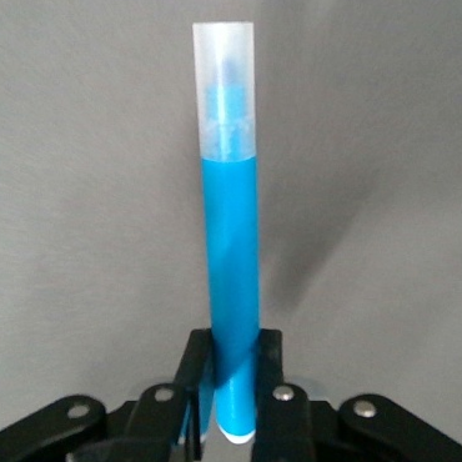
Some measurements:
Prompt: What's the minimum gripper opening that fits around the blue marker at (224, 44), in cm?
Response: 1.4 centimetres

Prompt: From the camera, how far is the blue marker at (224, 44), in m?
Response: 0.117 metres

